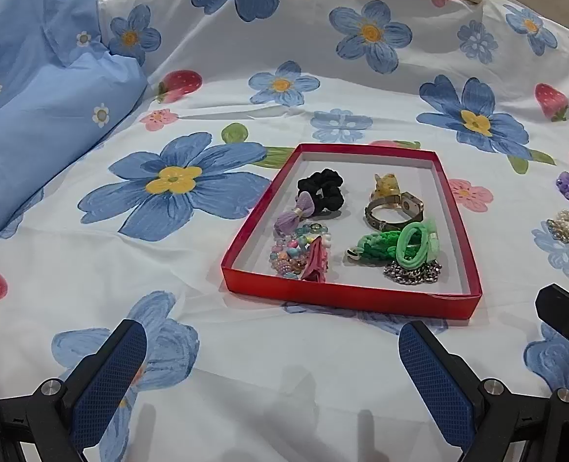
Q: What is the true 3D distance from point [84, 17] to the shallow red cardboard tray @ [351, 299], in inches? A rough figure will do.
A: Somewhere around 35 in.
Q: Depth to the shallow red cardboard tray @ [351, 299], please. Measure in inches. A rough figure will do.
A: I'd estimate 9 in.
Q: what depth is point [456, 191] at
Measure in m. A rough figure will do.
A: Roughly 0.36 m from the viewpoint.
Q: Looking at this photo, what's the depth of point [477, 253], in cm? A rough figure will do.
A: Estimated at 26 cm.
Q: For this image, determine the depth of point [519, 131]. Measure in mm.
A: Close to 500 mm.
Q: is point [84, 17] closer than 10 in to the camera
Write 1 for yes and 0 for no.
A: 0
